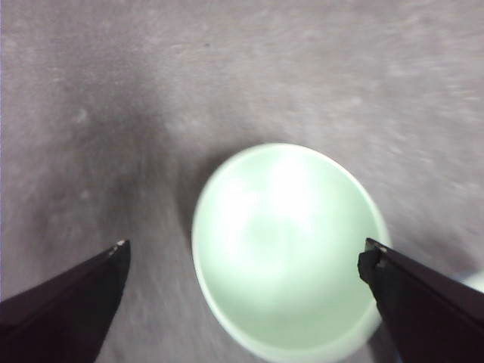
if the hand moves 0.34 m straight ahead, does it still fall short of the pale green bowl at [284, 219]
no
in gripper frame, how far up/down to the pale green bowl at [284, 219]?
down 0.059 m
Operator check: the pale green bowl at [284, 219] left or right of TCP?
right
